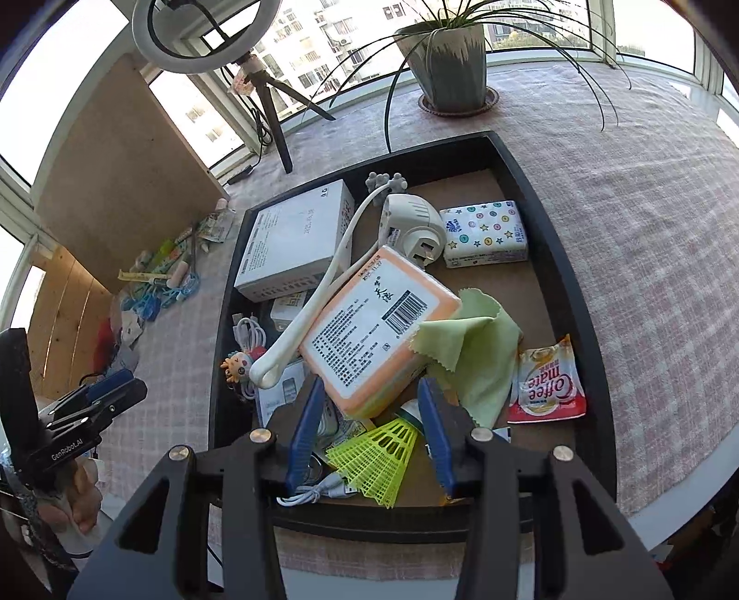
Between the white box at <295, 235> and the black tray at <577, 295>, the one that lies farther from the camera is the white box.
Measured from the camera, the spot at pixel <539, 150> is 0.270 meters away.
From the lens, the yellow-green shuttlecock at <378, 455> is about 0.169 meters away.
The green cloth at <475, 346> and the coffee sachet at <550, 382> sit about 0.063 meters from each other.
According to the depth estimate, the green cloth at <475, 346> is 0.190 meters from the camera.
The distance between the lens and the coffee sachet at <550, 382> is 0.167 meters.
